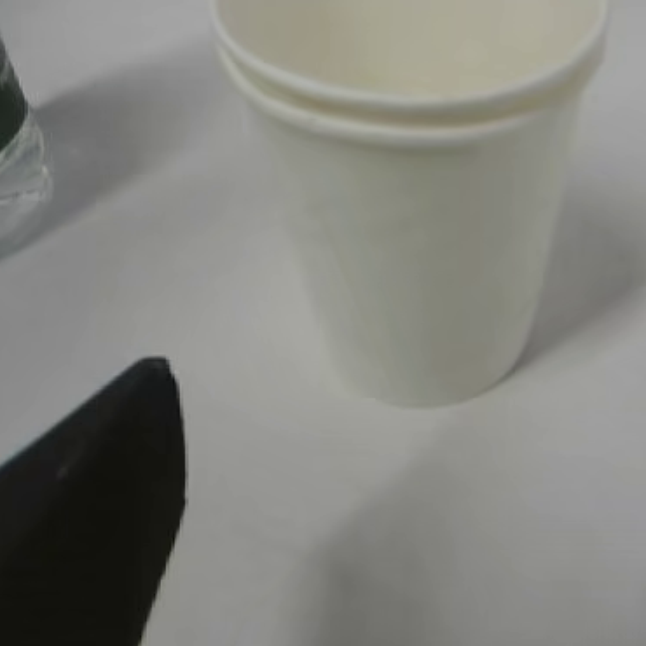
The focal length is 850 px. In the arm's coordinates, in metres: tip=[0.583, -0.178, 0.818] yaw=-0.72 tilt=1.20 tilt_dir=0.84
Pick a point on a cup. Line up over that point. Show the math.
Cup: pixel (423, 187)
Where the gripper would land: (419, 581)
Offset right in the image ≈ 0.000 m
Offset up in the image ≈ 0.036 m
Image right, in the arm's axes = (cos(yaw), sin(yaw)) = (cos(-0.72), sin(-0.72)) = (0.752, -0.659)
Image up, in the arm's axes = (-sin(yaw), cos(yaw)) = (0.659, 0.752)
Move = offset right * image right + offset up * image up = 0.000 * (0.752, -0.659) + 0.036 * (0.659, 0.752) = (0.024, 0.027) m
Goal = tip + move = (0.583, -0.178) + (0.024, 0.027) = (0.607, -0.151) m
Length of the move = sqrt(0.024^2 + 0.027^2) = 0.036 m
Lined up to begin with (within 0.02 m)? 0.036 >= 0.02, so no
